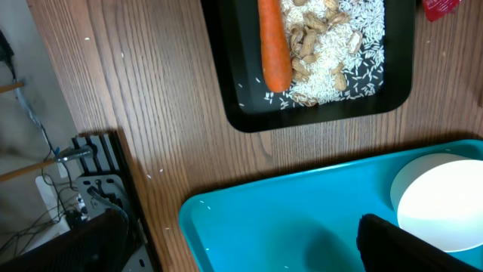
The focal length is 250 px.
distance gripper fingertips→the teal tray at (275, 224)? In cm, please. 27.8
